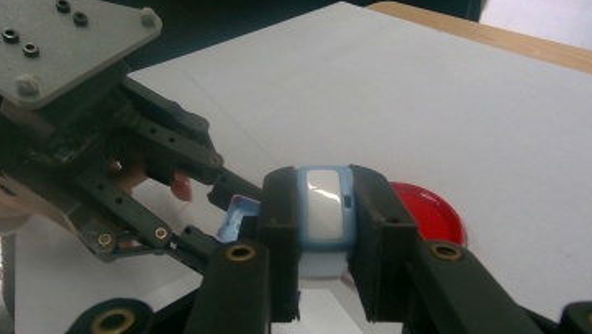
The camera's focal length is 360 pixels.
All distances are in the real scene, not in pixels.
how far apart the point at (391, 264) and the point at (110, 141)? Close to 5.9 in.
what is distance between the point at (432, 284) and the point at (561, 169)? About 9.9 in, straight-line.
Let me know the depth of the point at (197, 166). I'd say 7.2 in.
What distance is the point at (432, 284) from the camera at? 2.5 in.
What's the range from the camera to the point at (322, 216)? The camera is 3.4 in from the point at (322, 216).
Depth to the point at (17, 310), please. I'd estimate 8.4 in.
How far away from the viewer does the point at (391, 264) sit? Its depth is about 2.9 in.
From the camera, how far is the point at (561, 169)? The camera is 10.0 in from the point at (561, 169).
